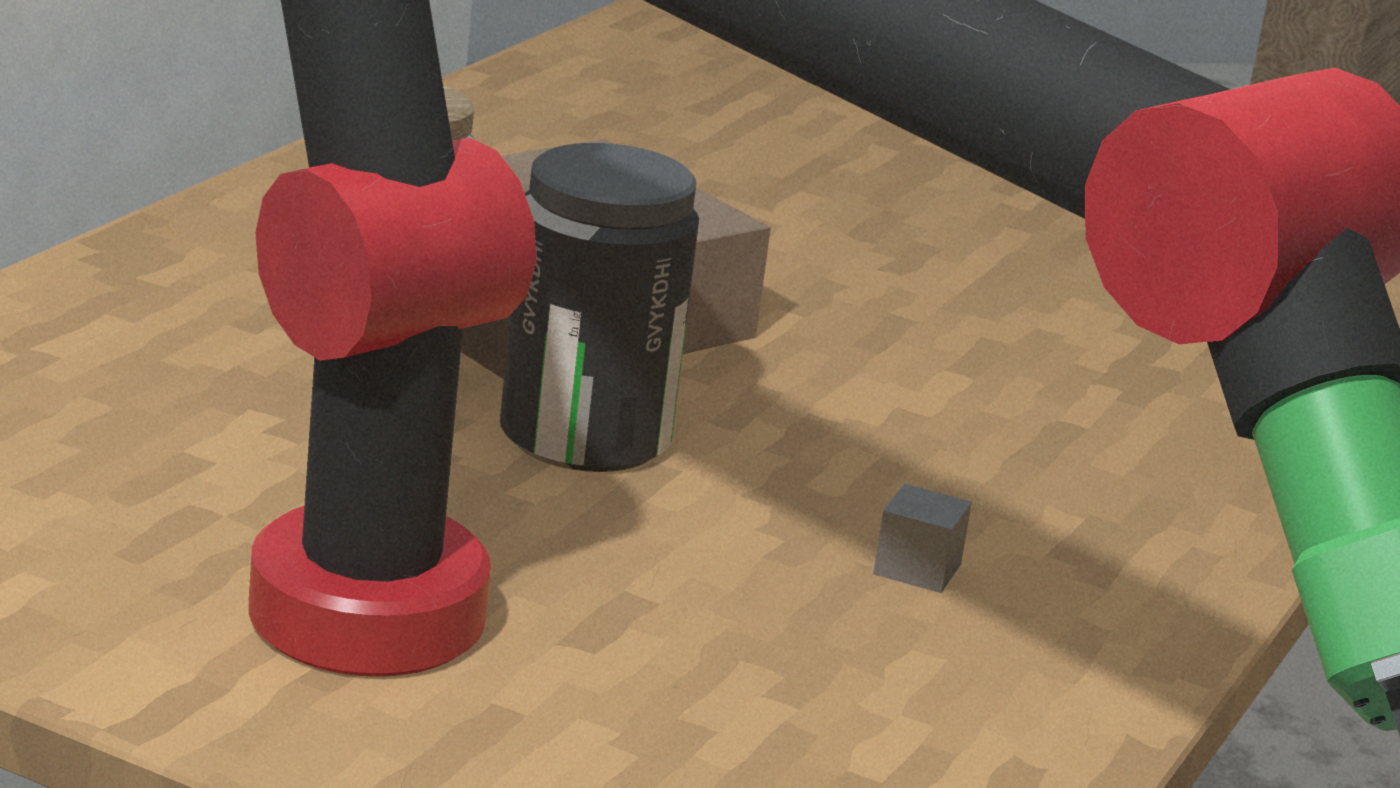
Is the spot at (295, 334) more than 2 metres from where the picture was taken? No.
How far is the spot at (445, 328) from where the picture was taken (meters)? Roughly is fine. 1.16
Please tell me the depth of the jar seen at (602, 308) as seen from the camera. I need it in meters. Roughly is fine. 1.34
